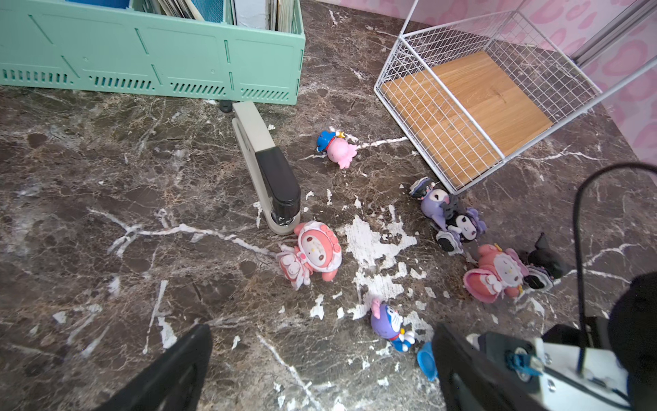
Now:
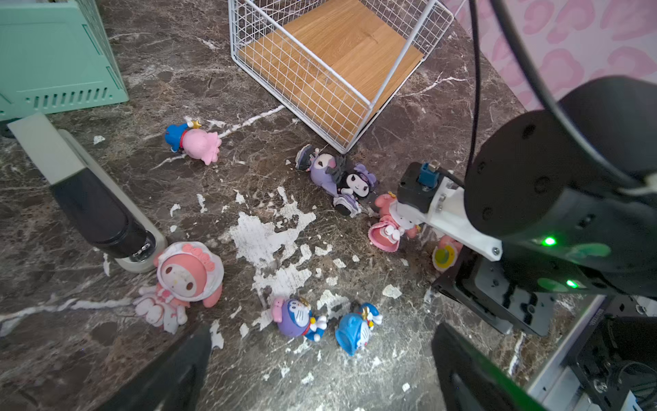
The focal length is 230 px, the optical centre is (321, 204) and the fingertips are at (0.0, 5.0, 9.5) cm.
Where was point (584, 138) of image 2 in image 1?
out of view
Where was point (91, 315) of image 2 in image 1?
[242, 251]
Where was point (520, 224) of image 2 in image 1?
out of view
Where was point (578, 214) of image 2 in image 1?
out of view
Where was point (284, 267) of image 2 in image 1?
[382, 275]
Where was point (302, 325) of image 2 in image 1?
[395, 331]
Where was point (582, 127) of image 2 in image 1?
out of view
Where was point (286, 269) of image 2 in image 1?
[383, 277]
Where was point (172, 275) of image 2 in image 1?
[311, 244]
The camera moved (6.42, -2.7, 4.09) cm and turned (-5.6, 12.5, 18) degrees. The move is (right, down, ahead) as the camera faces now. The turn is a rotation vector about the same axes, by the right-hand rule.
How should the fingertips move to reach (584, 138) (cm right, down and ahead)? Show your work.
Match in image 1: out of view, so can't triangulate
Depth by eye ≈ 8.3 cm
Right of the camera ≈ 9.5 cm
Down from the camera ≈ -2.2 cm
From the fingertips = (right, down, depth) - fingertips = (9.5, -2.2, 8.3) - (0.0, 5.0, 9.5) = (9.5, -7.2, -1.2) cm
Between the fingers? no
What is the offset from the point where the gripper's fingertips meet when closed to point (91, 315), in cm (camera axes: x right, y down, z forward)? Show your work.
Match in image 1: (242, 251)
Lens distortion: small
Corrected for the turn = (242, 251) rotated by (5.6, -12.5, -18) degrees = (201, 264)
Disparity in x = 201 - 91 = 110 px
Pixels from centre = 201 - 321 = -120 px
Depth = (focal length × move right - pixels from centre × move ahead) / disparity = (230 × 6.42 - (-120) × 4.09) / 110 = (1476.6 - (-490.8)) / 110 = 1967.4 / 110 = 17.9 cm
Right of the camera ≈ -17.9 cm
Down from the camera ≈ 8.1 cm
From the fingertips = (right, down, depth) - fingertips = (-17.9, 8.1, 17.9) - (0.0, 5.0, 9.5) = (-17.9, 3.1, 8.4) cm
Between the fingers? no
